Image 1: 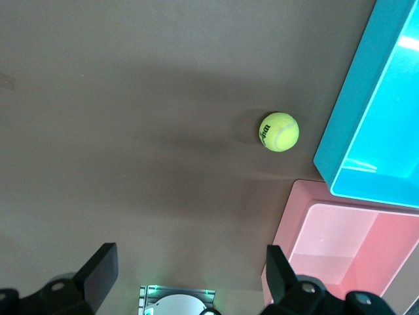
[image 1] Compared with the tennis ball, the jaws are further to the left in the image.
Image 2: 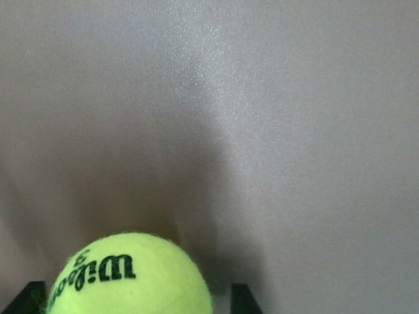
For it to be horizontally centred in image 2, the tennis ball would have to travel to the right.
